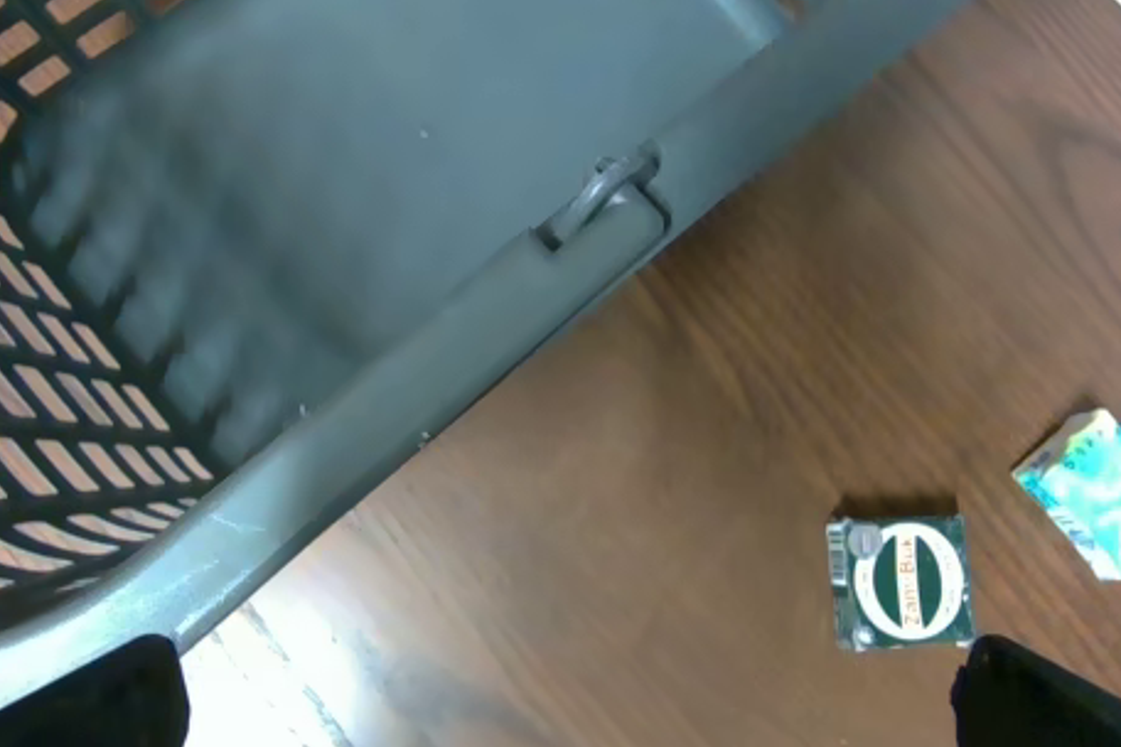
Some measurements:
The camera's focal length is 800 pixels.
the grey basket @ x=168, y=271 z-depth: 38.9 cm
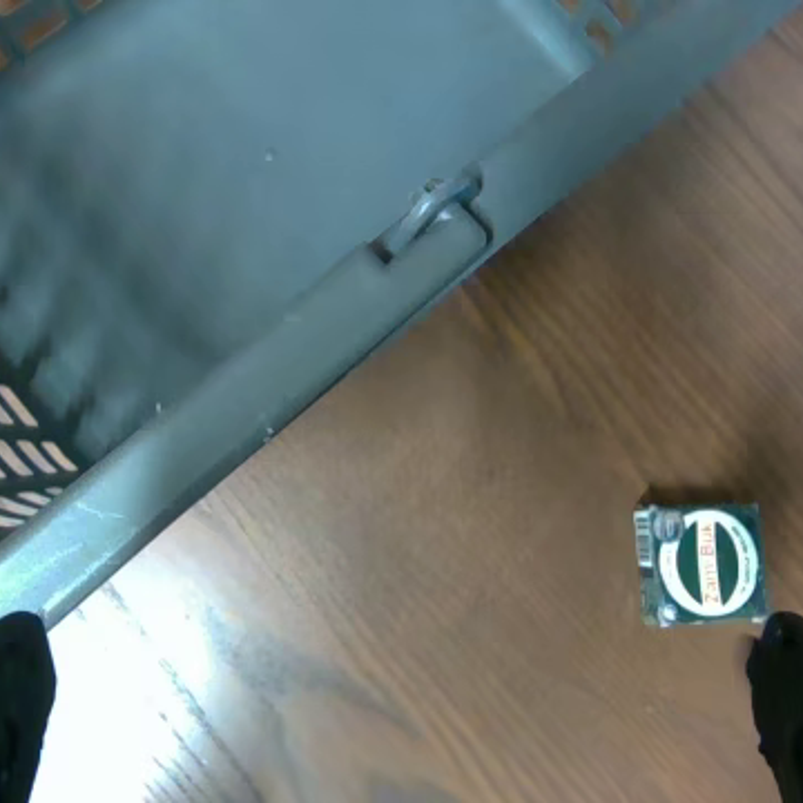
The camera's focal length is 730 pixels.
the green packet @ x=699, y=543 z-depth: 38.5 cm
